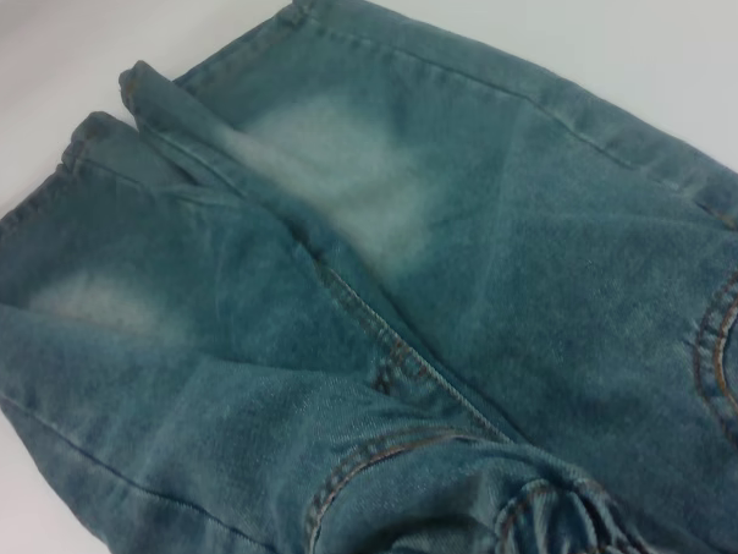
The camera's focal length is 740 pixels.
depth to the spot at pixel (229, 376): 0.31 meters
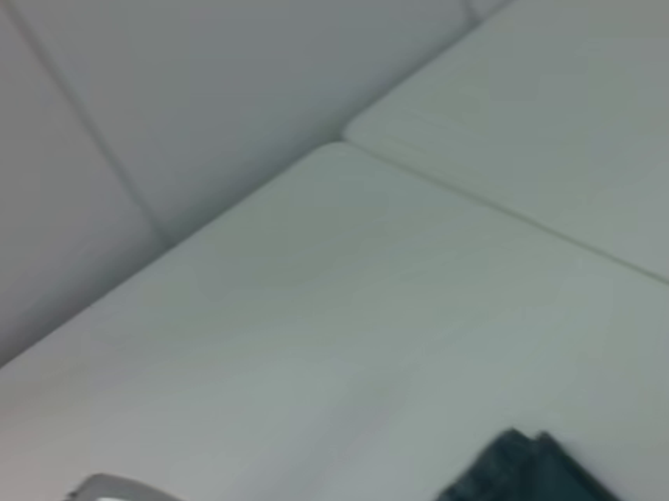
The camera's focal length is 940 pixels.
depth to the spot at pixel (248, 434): 0.65 meters
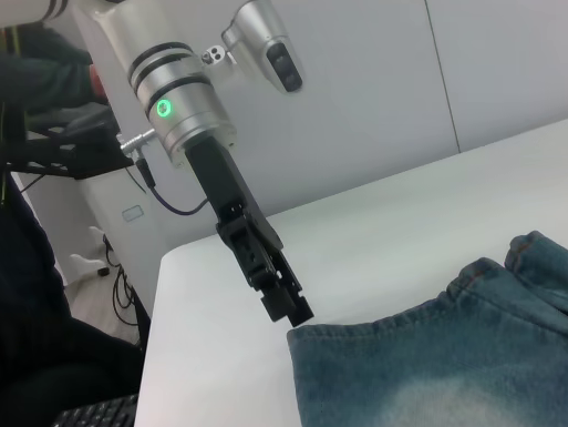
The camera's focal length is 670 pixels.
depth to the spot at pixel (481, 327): 0.44 meters
